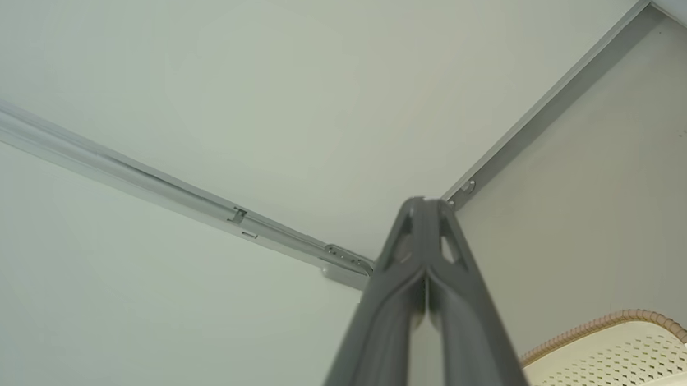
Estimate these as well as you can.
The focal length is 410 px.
What's the distance to the surface at <458, 142> from the camera position? Give it in centimeters. A rough figure will do. Reply in plain English. Looks like 90 centimeters.
Quick one: depth of the surface at <452, 158>? Give it in centimeters. A rough figure will do. Reply in plain English. Close to 93 centimeters.
Which is at a greater distance from the camera, the surface at <493, 19> or the surface at <508, 192>? Reply in plain English. That's the surface at <508, 192>.
Do you think the surface at <87, 272> or the surface at <272, 279> is closer to the camera? Reply in plain English. That's the surface at <87, 272>.
